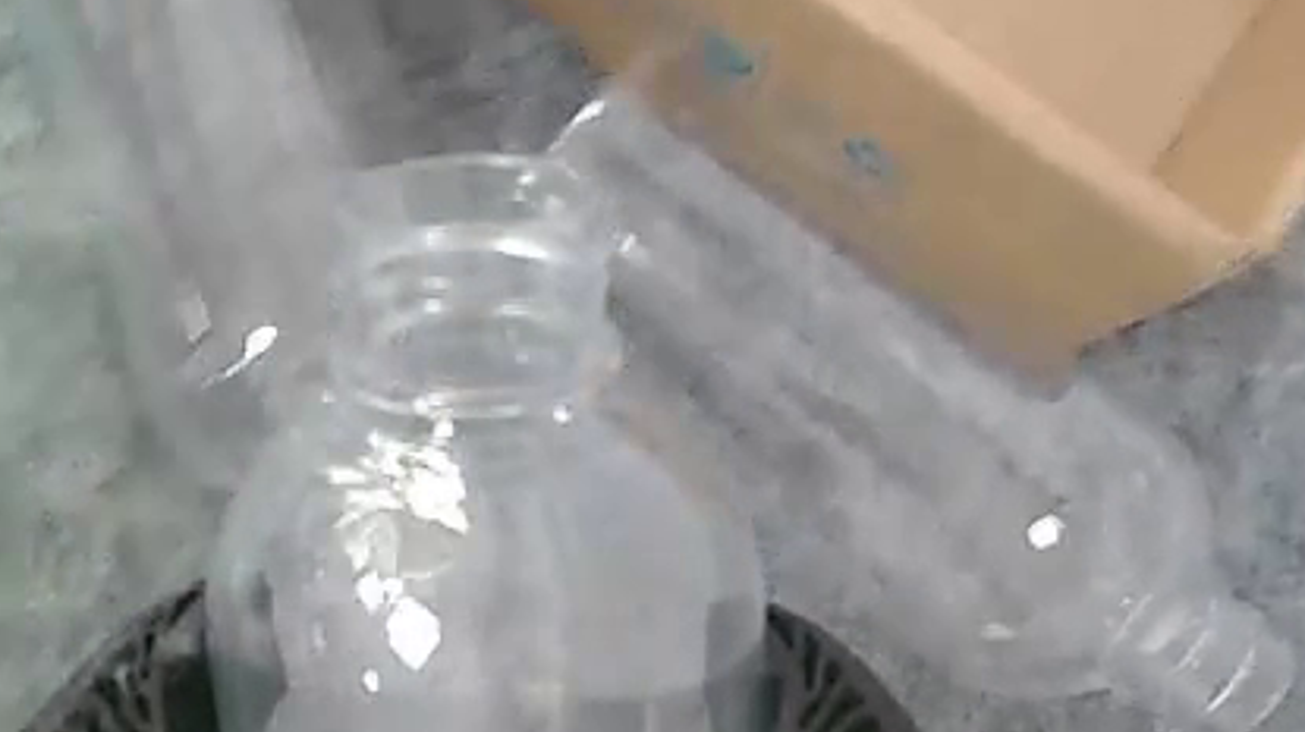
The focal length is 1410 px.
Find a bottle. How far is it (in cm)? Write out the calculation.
Pixel: (545, 683)
Edge pixels: (212, 655), (756, 655)
Size in pixels = 756 - 212 = 544 px
True size ≈ 4.6 cm
Depth = focal length * true size / size in pixels = 1410 * 4.6 / 544 = 11.9 cm
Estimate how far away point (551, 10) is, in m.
0.205
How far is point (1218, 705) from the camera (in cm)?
19.8
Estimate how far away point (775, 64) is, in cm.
17.5
